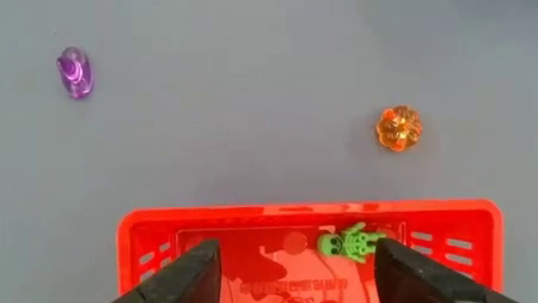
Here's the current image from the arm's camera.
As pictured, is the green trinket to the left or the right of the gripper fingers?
right
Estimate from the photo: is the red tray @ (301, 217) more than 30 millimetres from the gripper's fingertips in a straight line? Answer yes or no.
Yes
